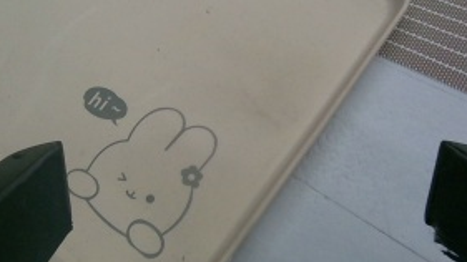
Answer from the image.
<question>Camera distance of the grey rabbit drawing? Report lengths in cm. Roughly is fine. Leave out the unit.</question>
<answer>19</answer>
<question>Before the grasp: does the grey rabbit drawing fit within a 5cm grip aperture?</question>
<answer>no</answer>
